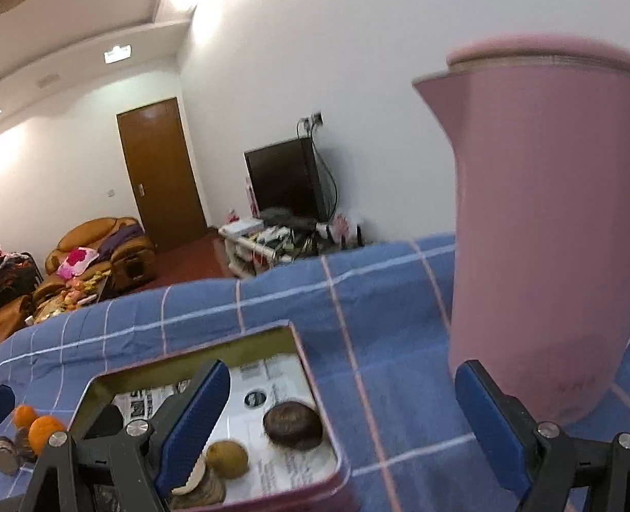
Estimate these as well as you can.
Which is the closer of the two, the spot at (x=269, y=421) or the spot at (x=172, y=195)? the spot at (x=269, y=421)
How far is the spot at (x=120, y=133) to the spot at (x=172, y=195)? approx. 1213 millimeters
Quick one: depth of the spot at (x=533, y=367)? approx. 131 millimeters
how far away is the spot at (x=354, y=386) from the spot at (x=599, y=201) approx. 204 millimeters
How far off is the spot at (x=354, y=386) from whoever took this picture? approx. 225 millimeters
